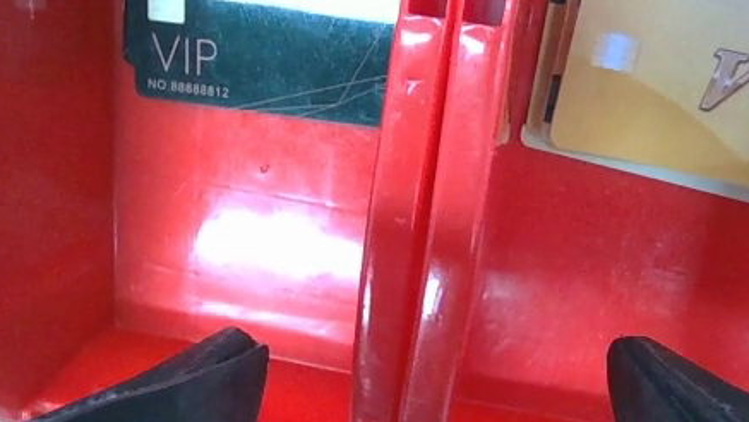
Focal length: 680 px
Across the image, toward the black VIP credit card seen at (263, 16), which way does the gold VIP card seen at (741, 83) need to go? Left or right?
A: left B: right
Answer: A
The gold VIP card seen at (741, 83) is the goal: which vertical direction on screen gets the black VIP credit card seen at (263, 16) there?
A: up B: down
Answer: B
